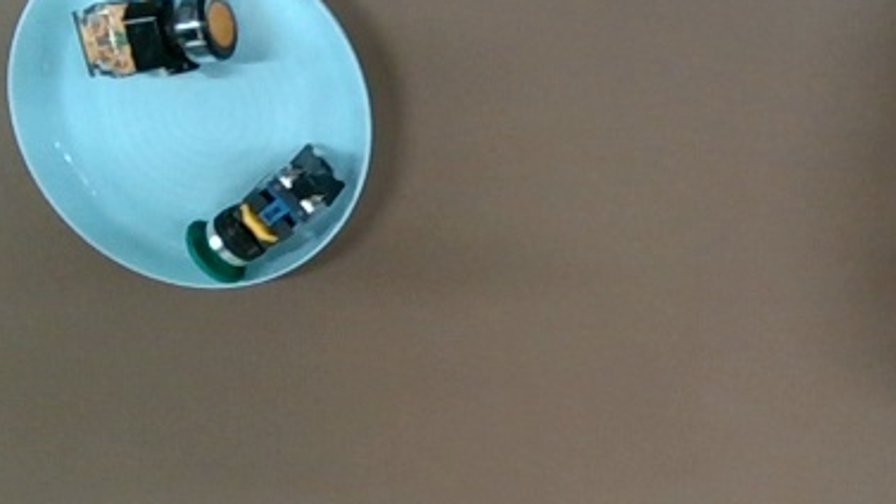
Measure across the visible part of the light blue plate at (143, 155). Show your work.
Real span ≈ 18.6 cm
Edges: (10, 106), (369, 106)
Span in pixels = 369 − 10 = 359 px
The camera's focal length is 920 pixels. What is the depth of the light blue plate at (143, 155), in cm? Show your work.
Depth = focal length × real span ÷ span in pixels = 920 × 18.6 ÷ 359 = 47.7 cm
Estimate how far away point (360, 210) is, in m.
0.49
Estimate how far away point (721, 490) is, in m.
0.54
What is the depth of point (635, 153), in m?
0.48
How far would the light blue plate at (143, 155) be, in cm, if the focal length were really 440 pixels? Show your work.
Depth = focal length × real span ÷ span in pixels = 440 × 18.6 ÷ 359 = 22.8 cm
